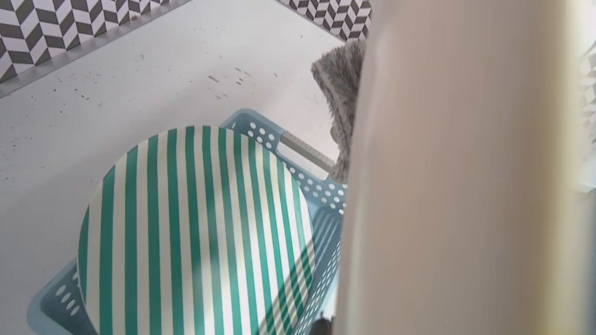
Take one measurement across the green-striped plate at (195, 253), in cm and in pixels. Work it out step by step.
Physical size ≈ 24.2 cm
Edges: (78, 261), (313, 251)
Size in the image = √((313 − 78)² + (261 − 251)²) = 235 px
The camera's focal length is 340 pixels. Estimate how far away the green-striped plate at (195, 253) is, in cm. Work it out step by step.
Distance = focal length × physical size / size in the image = 340 × 24.2 / 235 = 35.0 cm
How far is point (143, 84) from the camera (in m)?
0.542
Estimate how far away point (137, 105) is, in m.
0.515
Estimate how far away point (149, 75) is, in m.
0.557
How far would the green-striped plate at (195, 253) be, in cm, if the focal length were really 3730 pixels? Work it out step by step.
Distance = focal length × physical size / size in the image = 3730 × 24.2 / 235 = 384.1 cm
